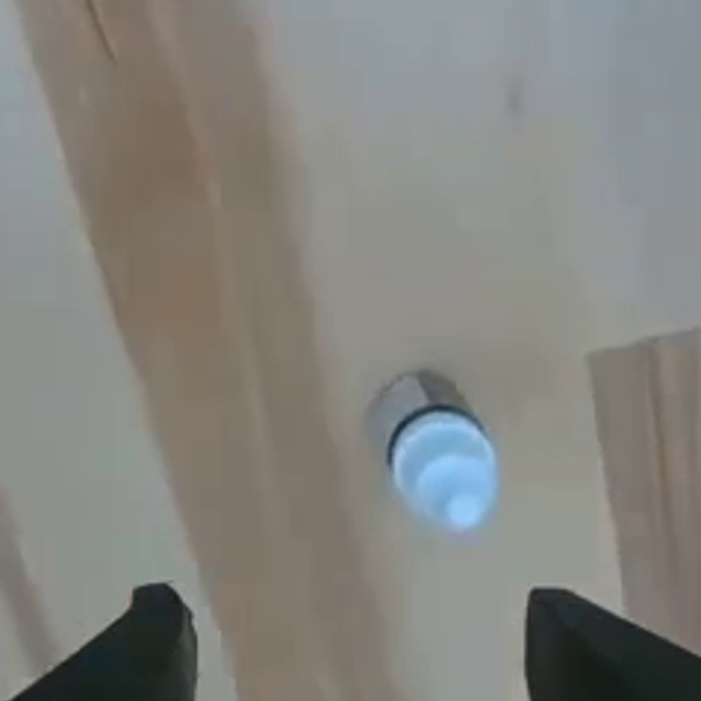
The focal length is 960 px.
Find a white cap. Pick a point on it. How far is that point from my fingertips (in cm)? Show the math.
Where the fingertips would meet: pixel (365, 623), depth ≈ 10.9 cm
White cap: pixel (440, 458), depth ≈ 16.2 cm
Forward = object depth - fingertip depth = 16.2 - 10.9 = 5.3 cm
Right of the fingertips ≈ 1.8 cm
Down from the fingertips ≈ -1.9 cm
Distance = √(forward² + right² + down²) = √(5.3² + 1.8² + (-1.9)²) = 5.9 cm
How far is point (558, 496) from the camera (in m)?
0.21
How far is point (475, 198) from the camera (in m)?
0.18
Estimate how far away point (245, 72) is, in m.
0.18
